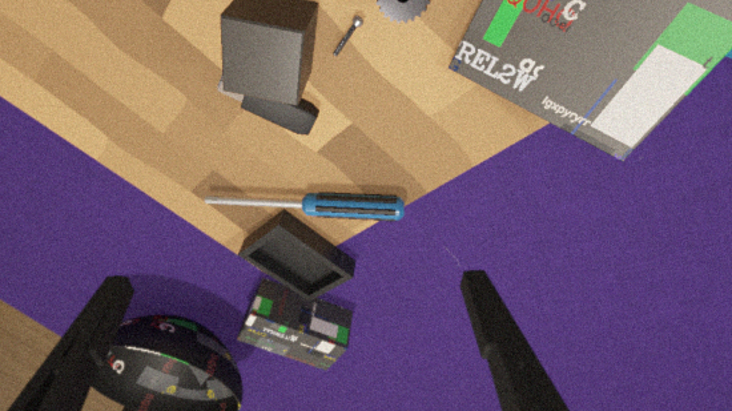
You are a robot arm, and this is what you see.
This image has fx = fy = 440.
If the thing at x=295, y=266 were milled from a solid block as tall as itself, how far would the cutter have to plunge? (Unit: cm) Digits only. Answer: 1.1
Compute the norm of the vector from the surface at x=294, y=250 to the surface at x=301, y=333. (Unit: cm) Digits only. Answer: 7.2
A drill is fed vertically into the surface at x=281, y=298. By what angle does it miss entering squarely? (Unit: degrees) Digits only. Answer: 90
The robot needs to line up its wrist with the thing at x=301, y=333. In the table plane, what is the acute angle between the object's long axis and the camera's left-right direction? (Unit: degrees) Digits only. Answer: 26
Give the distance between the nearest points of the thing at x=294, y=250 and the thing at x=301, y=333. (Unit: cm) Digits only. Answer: 1.6
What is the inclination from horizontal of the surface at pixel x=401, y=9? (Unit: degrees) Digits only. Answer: 1
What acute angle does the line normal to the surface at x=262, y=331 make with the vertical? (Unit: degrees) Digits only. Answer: 0
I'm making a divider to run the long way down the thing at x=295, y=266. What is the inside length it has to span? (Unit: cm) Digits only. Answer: 6.1
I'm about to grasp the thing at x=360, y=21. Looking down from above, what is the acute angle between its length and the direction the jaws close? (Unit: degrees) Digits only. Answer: 57
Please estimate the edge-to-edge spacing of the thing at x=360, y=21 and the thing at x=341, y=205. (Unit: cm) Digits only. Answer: 9.3
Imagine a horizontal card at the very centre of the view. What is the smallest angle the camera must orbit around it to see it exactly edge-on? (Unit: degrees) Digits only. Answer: 46
